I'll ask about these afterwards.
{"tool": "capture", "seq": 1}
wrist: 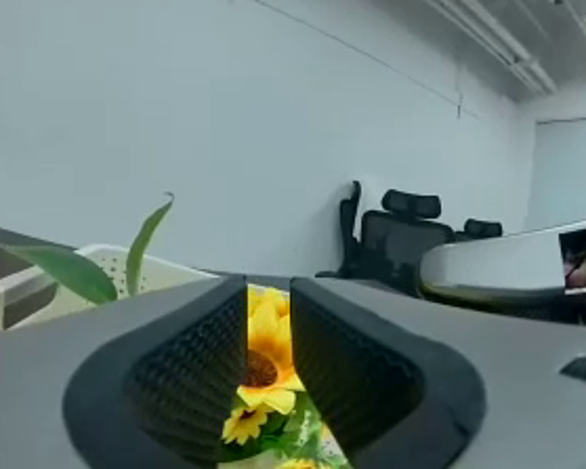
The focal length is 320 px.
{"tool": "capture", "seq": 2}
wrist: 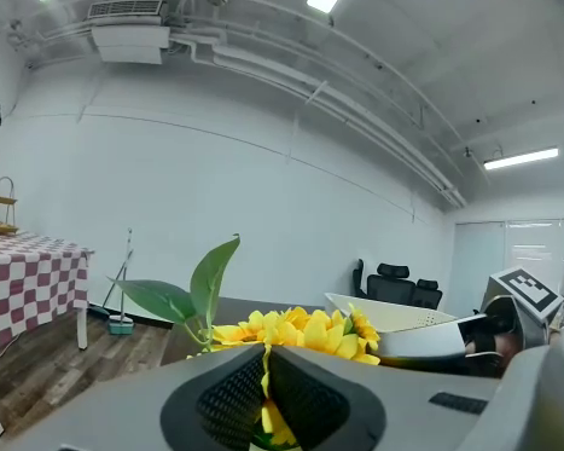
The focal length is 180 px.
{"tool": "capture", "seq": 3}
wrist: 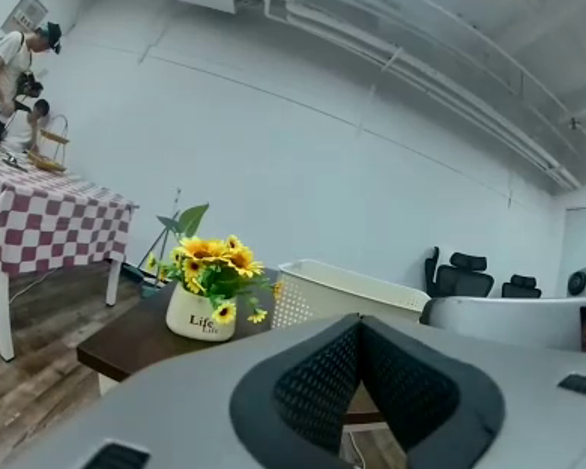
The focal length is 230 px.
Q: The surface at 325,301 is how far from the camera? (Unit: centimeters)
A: about 42 cm
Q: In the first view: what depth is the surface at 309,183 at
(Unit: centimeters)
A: about 207 cm
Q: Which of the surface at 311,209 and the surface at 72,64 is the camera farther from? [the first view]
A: the surface at 311,209
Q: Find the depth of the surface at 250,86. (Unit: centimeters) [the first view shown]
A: about 173 cm
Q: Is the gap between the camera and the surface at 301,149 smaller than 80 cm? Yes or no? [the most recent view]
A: no
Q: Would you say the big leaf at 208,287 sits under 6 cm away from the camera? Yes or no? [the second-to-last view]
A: no
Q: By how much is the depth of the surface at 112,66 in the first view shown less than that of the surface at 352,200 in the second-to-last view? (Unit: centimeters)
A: 97 cm
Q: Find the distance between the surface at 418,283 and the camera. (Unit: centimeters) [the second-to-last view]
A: about 242 cm
